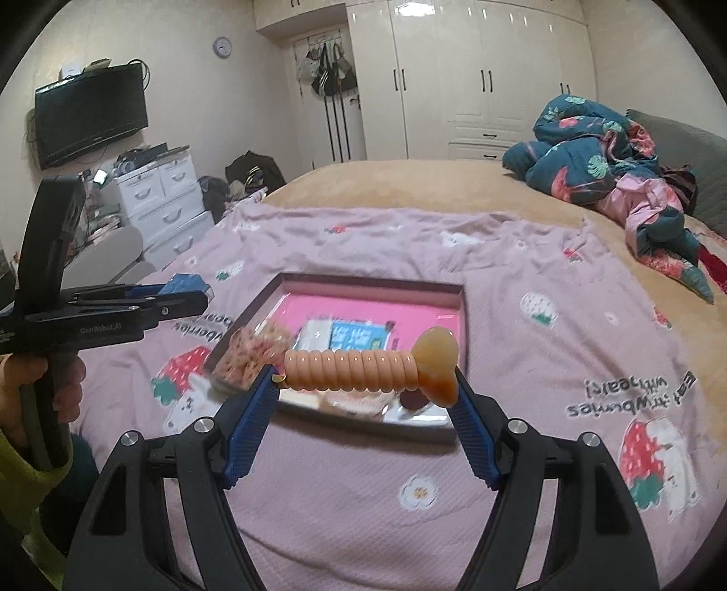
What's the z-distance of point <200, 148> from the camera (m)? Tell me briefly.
Maybe 1.70 m.
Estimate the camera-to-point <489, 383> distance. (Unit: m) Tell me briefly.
That's 0.28 m.
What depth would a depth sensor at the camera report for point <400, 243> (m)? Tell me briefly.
The depth is 0.56 m.
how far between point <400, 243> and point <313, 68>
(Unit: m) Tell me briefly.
approx 3.17 m
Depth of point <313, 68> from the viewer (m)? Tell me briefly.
Somewhere near 2.36 m.
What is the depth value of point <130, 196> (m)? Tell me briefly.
0.96 m.
